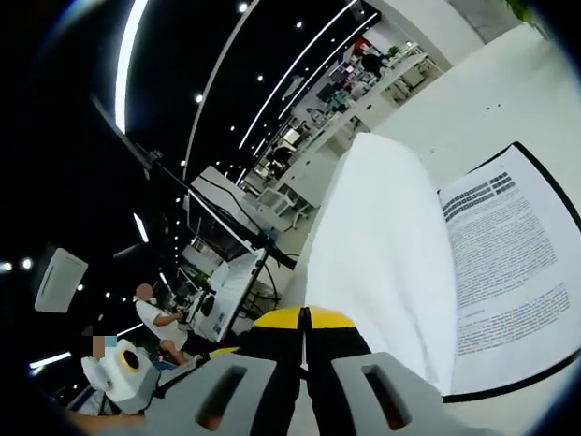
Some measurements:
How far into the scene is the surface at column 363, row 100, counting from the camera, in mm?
2200mm
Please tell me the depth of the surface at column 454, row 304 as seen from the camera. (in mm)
139mm
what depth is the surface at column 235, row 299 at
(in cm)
45.7cm
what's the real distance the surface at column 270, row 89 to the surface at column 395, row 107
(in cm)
364.2cm
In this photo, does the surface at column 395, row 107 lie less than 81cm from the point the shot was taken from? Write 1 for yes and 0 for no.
0
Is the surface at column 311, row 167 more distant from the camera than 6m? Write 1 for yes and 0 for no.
0
